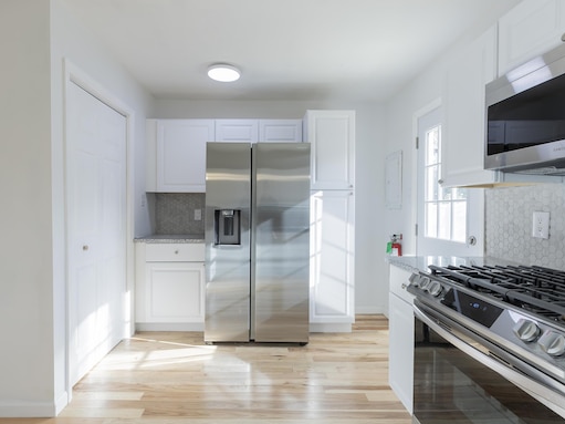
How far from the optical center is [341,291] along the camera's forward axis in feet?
11.4

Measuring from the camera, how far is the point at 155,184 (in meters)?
3.65

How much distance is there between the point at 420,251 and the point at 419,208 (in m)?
0.39

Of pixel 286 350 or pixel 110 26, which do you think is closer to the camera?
pixel 110 26

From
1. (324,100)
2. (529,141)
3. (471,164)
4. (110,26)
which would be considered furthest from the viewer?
(324,100)

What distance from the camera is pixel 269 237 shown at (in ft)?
10.4

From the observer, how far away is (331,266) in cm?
344

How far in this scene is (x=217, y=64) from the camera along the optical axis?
9.56 feet

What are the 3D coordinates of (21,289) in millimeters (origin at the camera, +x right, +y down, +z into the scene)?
(-1482, 439, 1933)

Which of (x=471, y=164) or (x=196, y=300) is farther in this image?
(x=196, y=300)

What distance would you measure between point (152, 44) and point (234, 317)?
7.59ft

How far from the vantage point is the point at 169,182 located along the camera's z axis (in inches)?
144

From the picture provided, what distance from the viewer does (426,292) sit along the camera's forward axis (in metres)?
1.64

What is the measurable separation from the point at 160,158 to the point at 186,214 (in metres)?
0.68

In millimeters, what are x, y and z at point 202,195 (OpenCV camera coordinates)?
(-895, -185, 3921)

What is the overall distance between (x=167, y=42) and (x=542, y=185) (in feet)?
8.21

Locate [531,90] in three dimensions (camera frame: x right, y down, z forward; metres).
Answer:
(0.96, -0.47, 1.44)

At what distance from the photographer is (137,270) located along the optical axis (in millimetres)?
3341

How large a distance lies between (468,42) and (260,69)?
1.56m

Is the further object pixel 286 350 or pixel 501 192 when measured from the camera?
pixel 286 350

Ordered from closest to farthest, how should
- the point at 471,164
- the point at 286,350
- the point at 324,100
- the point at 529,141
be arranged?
1. the point at 529,141
2. the point at 471,164
3. the point at 286,350
4. the point at 324,100

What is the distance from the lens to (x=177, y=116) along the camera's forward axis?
3913 millimetres

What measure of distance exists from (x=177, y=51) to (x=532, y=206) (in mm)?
2543
